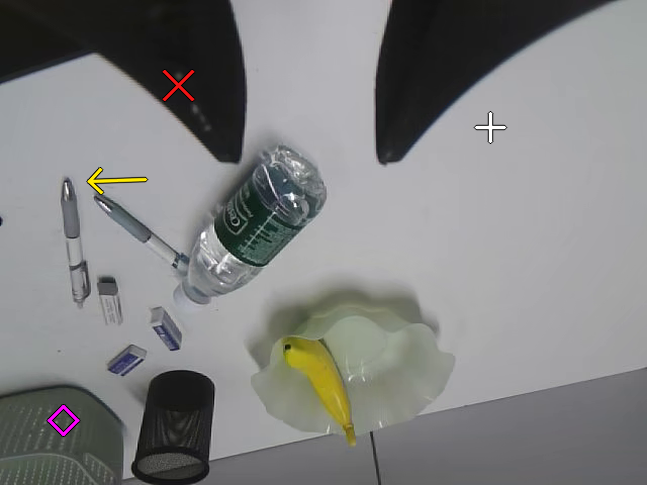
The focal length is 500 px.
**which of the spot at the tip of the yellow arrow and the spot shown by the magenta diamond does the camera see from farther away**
the spot shown by the magenta diamond

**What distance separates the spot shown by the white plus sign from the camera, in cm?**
roughly 40.0 cm

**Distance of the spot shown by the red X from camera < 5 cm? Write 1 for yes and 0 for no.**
0

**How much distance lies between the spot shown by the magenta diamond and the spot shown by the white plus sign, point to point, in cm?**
roughly 52.1 cm

